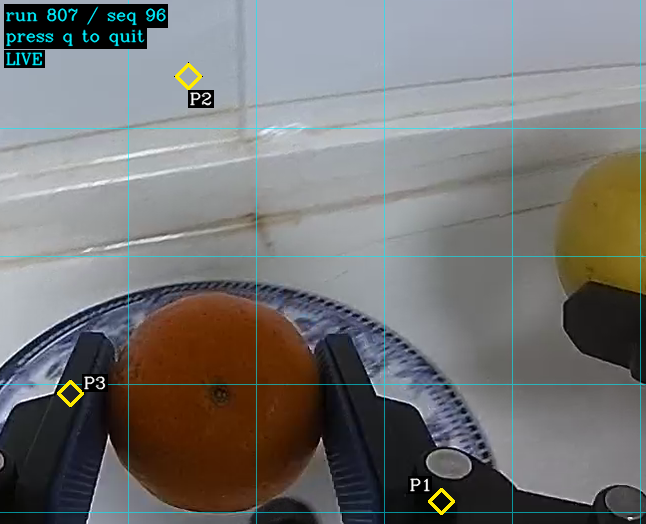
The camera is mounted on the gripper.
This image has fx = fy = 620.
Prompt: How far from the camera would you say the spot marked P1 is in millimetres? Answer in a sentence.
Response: I'd say 76 millimetres.

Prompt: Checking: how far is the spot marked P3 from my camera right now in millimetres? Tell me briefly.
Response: 89 millimetres.

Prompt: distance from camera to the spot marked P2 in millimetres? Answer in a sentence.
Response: I'd say 255 millimetres.

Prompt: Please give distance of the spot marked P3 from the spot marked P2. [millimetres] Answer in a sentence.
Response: It comes to 196 millimetres.

